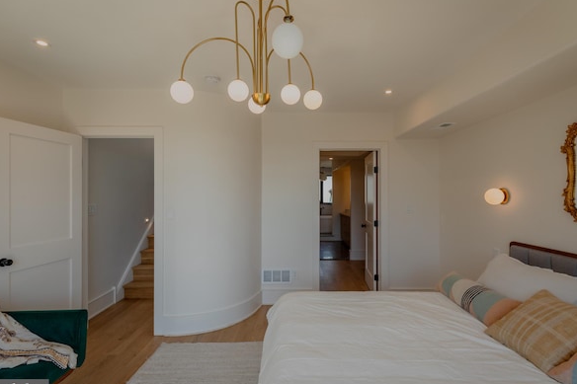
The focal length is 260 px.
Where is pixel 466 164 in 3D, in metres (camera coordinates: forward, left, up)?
(2.91, -2.05, 0.32)

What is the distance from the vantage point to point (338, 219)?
8.19 m

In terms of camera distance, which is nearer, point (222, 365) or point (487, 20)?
point (487, 20)

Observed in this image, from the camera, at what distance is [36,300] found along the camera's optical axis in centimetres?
233

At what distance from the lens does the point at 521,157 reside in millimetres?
2188

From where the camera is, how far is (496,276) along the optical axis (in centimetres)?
183

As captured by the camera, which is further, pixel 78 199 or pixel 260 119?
pixel 260 119

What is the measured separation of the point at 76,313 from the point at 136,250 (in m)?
2.35

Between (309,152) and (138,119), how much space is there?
200 centimetres

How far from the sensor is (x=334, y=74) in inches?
92.2

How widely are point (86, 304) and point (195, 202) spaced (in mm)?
1700

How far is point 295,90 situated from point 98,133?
2.54 metres

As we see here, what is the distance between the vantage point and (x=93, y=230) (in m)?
3.19

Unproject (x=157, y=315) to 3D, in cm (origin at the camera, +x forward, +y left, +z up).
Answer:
(274, 135, -128)

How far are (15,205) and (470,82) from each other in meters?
3.78

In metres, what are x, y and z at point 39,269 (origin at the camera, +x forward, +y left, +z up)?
(2.34, 2.17, -0.68)

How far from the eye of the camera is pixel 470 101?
2078mm

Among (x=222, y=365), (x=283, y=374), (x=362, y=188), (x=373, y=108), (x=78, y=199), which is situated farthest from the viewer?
(x=362, y=188)

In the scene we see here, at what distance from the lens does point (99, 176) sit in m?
3.30

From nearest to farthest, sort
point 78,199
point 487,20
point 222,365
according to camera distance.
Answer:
point 487,20 → point 222,365 → point 78,199

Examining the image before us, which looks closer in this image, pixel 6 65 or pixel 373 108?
pixel 6 65

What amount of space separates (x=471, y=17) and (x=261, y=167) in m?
2.51

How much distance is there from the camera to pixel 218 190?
9.35ft
